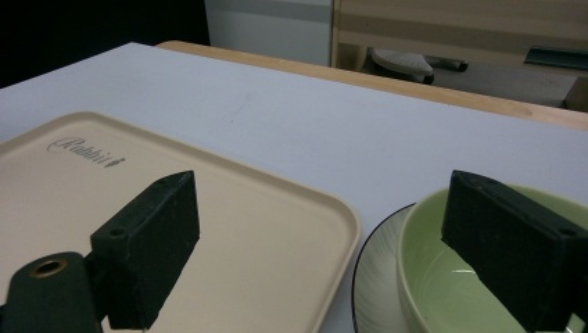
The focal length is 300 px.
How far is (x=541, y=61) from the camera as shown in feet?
3.611

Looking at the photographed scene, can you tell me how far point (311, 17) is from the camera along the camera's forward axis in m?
1.373

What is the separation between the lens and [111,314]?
0.212 feet

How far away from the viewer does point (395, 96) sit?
410 mm

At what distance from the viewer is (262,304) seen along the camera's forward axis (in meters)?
0.190

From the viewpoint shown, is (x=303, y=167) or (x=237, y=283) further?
(x=303, y=167)

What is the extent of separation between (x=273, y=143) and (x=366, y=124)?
113 millimetres

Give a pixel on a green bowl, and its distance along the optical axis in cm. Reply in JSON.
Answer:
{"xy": [444, 276], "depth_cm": 18.4}

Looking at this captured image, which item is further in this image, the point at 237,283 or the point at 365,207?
the point at 365,207

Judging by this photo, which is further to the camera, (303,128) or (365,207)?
(303,128)

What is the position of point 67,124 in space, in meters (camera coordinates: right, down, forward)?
(-0.274, -0.051, 0.362)

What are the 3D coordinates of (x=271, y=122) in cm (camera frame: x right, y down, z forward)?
(-2.7, -5.2, 36.0)

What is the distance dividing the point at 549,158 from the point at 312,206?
247mm

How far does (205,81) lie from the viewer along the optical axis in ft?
1.506

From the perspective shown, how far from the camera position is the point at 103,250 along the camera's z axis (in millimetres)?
61

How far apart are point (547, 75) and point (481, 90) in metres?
0.500

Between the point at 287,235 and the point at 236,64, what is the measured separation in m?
0.371

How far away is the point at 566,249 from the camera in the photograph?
62 millimetres
